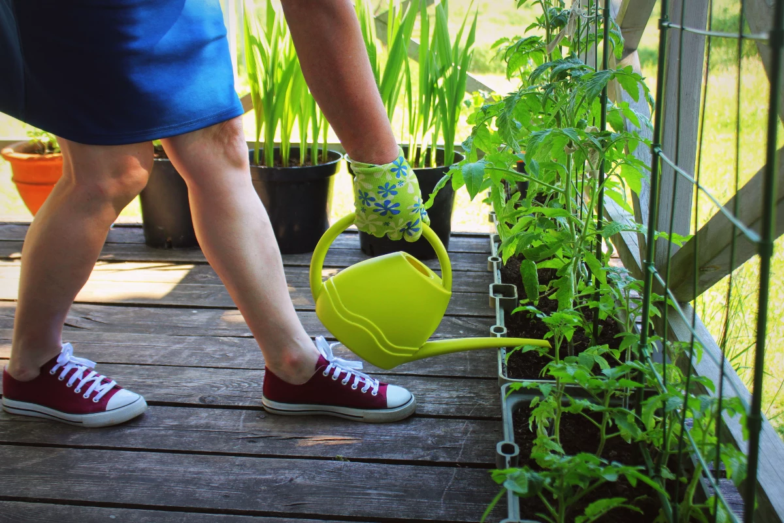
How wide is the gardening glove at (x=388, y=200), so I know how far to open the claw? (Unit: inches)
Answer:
4 inches
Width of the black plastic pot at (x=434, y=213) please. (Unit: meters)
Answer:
0.32 meters
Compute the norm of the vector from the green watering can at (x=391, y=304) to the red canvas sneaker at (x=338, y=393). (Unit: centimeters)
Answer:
29 centimeters
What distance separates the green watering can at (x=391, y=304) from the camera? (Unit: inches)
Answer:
63 inches
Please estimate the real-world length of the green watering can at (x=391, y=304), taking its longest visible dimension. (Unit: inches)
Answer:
16 inches
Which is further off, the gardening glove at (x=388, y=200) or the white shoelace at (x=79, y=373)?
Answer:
the white shoelace
